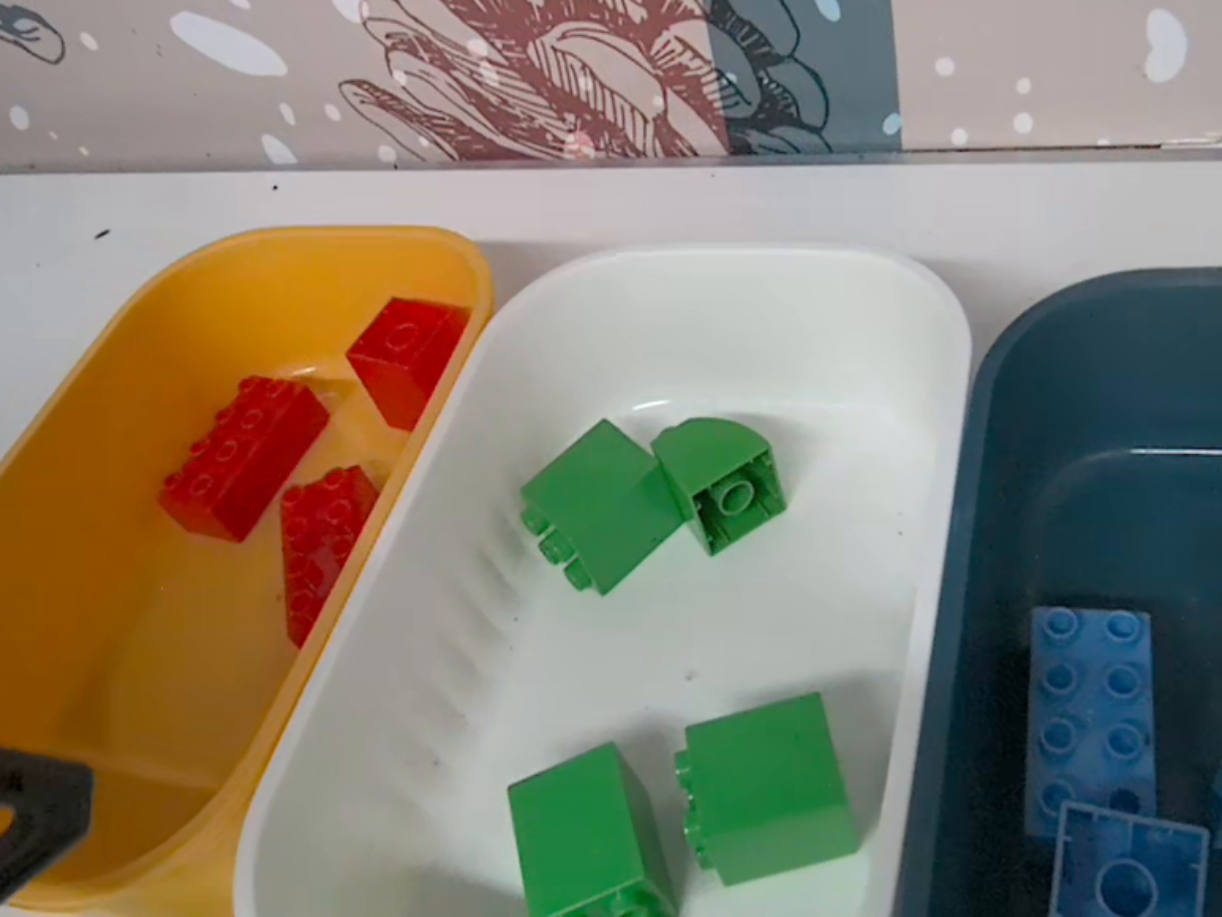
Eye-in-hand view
Operator: To push the green brick near (759, 766) toward the small blue brick near (1085, 647), which side of the green brick near (759, 766) does my hand go on, right or left, from the camera's view?
Robot: left
Operator: Wedging a spacer between the green brick near (759, 766) and the small blue brick near (1085, 647), should it be placed just right or left of the green brick near (759, 766) in the image?
Robot: right
